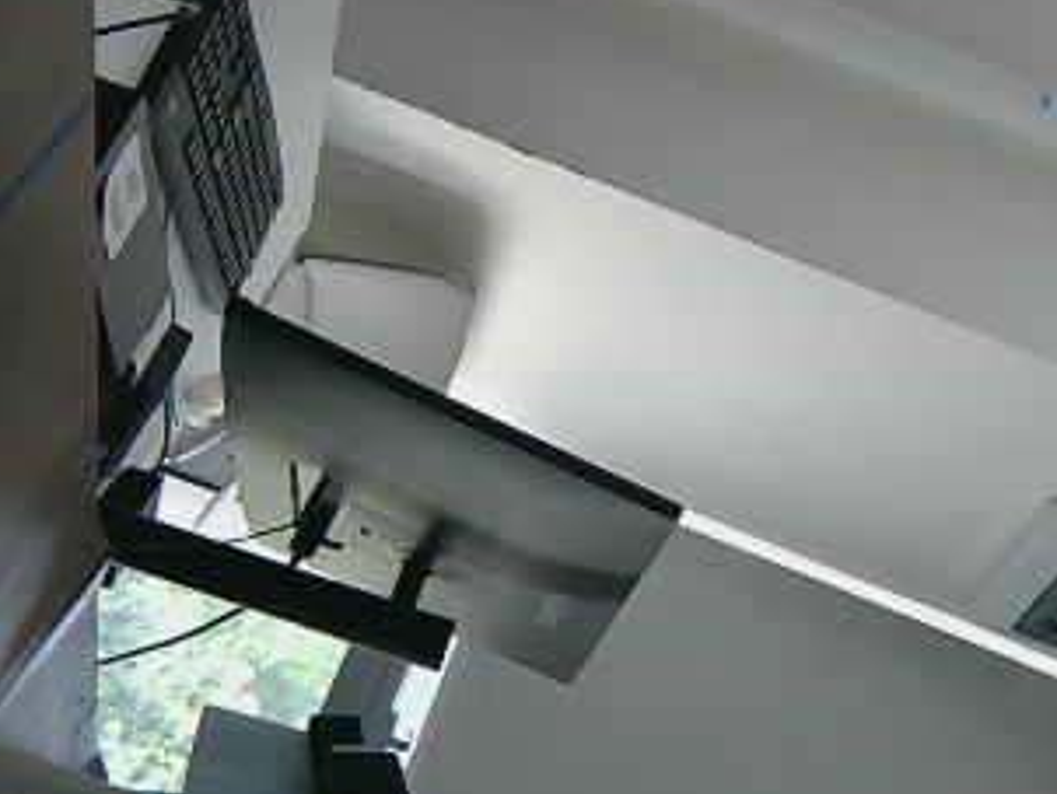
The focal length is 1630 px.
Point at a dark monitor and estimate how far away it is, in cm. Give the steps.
Position in the image: (533, 540)
Endpoints: (229, 412), (624, 599)
Span in the image = √((624 − 229)² + (599 − 412)²) = 437 px
Physical span ≈ 31.0 cm
Depth = focal length × physical span / span in the image = 1630 × 31.0 / 437 = 115.6 cm
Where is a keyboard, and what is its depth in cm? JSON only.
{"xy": [215, 138], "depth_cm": 126.6}
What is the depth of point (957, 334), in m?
2.445
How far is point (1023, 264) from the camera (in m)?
2.517
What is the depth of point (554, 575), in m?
1.183
